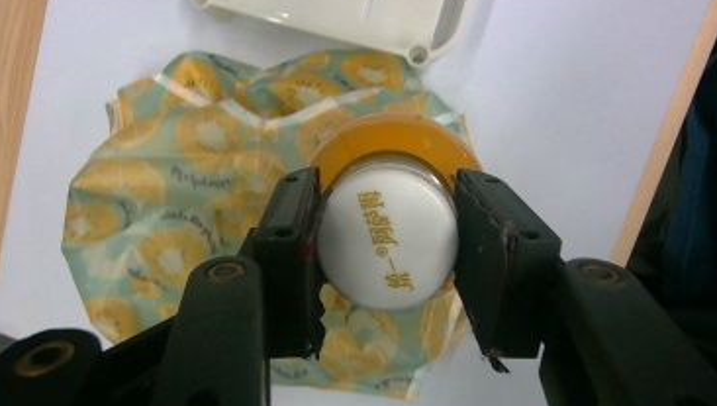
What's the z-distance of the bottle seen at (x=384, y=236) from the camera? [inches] 3.7 in.
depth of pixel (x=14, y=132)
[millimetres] 393 mm.
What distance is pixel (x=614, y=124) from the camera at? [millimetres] 311 mm.
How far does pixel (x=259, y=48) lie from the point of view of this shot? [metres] 0.336 m.
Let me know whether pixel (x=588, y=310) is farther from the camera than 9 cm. No.
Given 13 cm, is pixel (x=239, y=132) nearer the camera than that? No.
